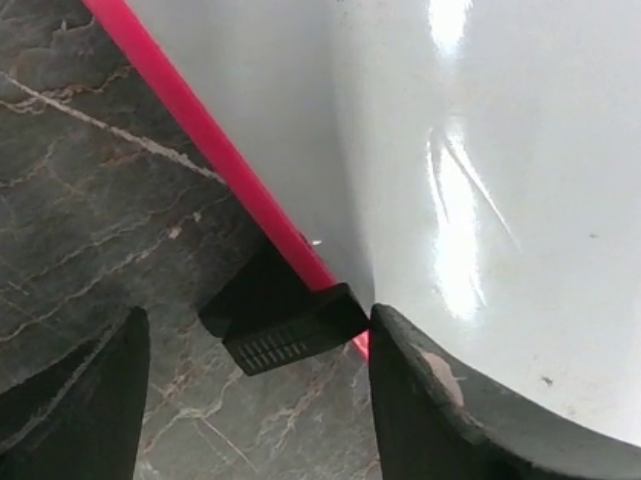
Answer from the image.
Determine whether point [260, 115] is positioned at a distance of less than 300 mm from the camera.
yep

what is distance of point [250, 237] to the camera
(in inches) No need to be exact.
About 7 in from the camera.

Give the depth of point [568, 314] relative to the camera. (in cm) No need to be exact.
Point [568, 314] sits about 20 cm away.

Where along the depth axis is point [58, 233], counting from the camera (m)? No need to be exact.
0.14 m from the camera.

